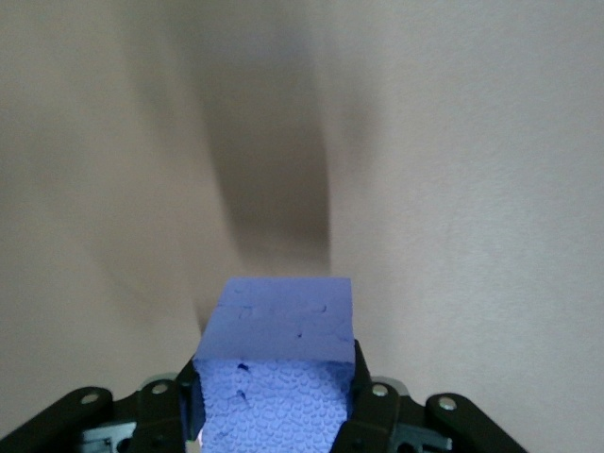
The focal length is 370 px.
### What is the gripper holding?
It is holding a bluish-purple block with a bumpy, foam-like face.

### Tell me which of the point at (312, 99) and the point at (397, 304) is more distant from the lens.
The point at (397, 304).

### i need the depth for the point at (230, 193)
24.2 centimeters.

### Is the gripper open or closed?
Closed around an object

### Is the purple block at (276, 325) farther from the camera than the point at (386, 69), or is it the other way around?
The point at (386, 69).

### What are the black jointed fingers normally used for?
Grasping and holding things

